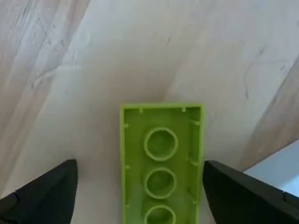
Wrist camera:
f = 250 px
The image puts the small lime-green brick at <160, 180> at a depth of 10 cm.
